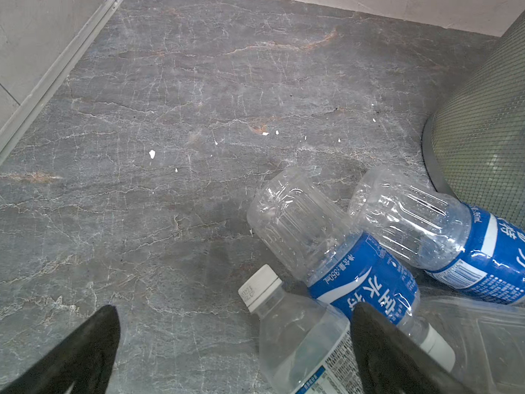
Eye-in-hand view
the bottle at (473, 251) side-to-side offset:
Right by 17.2 cm
TCP to the bottle at (473, 251) along tool axis:
7.4 cm
